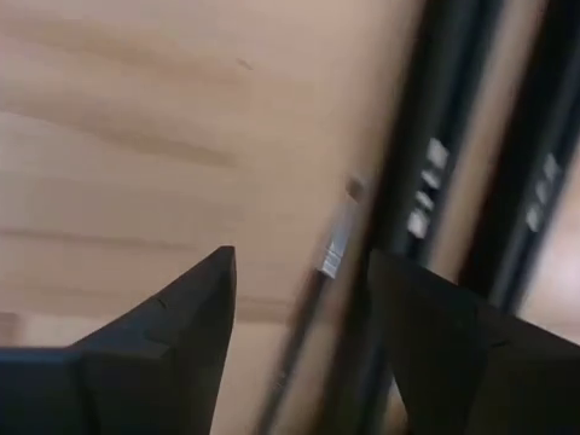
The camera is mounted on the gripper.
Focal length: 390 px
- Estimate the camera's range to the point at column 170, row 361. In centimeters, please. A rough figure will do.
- Approximately 6 centimeters.
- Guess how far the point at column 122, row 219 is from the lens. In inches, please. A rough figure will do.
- Approximately 5 inches.
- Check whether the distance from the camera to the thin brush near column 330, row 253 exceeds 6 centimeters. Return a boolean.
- True
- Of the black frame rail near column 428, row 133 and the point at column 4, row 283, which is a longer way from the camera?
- The black frame rail near column 428, row 133.
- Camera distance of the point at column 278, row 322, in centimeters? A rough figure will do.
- Approximately 15 centimeters.
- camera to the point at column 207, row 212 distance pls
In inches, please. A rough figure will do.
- Approximately 5 inches.
